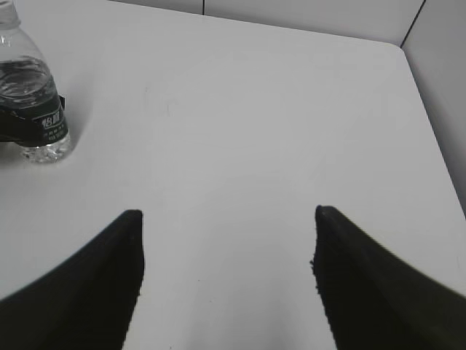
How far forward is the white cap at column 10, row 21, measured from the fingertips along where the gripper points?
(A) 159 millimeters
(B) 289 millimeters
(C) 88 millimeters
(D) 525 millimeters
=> B
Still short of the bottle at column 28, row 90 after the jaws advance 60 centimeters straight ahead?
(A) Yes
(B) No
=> B
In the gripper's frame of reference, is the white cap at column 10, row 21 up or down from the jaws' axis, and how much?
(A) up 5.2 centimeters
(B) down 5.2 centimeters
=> A
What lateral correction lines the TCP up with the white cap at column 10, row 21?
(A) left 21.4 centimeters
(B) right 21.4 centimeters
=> A
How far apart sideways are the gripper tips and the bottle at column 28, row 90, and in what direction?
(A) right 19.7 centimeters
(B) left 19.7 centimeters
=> B
